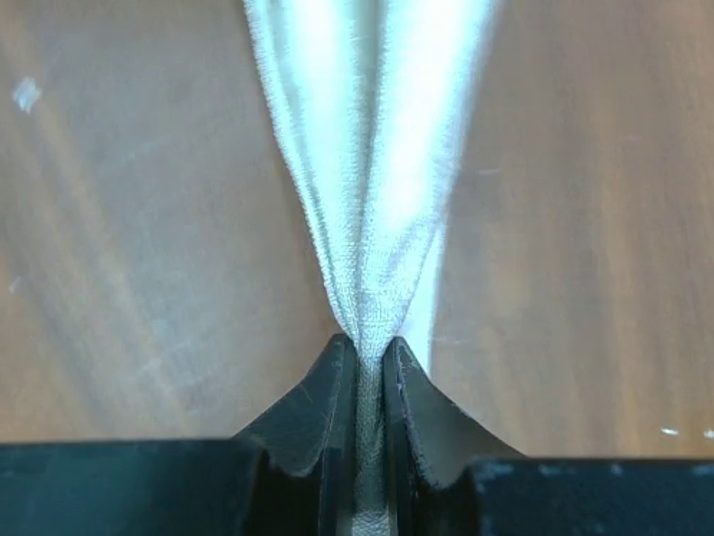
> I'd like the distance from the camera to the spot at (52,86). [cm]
20.0 cm
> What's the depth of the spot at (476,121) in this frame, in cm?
21.2 cm
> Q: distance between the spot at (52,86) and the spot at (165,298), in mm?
83 mm
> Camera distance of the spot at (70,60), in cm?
19.9 cm
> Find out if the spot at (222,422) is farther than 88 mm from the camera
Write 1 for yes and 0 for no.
1
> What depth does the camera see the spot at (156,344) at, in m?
0.212 m
